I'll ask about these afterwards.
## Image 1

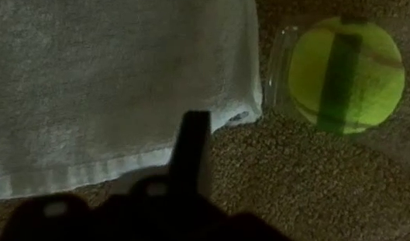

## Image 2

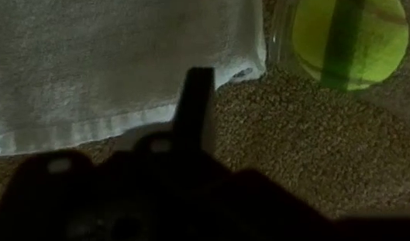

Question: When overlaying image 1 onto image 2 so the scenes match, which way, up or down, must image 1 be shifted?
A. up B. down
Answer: A.

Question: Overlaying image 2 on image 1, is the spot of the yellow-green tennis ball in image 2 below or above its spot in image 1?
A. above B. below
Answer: A.

